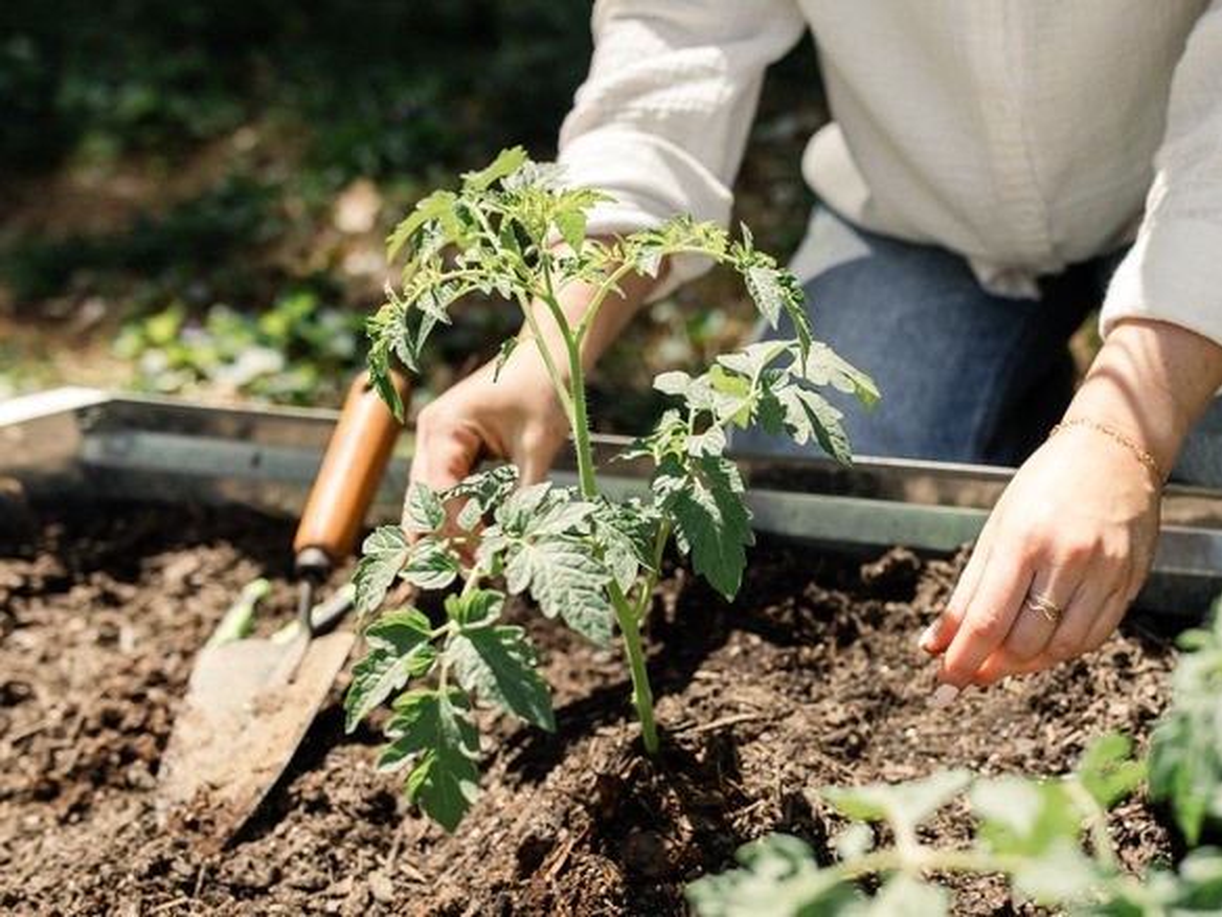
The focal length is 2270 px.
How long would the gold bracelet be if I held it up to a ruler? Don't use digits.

six centimetres

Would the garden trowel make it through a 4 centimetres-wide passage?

nope

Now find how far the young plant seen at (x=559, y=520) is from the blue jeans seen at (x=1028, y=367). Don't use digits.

fifty-eight centimetres

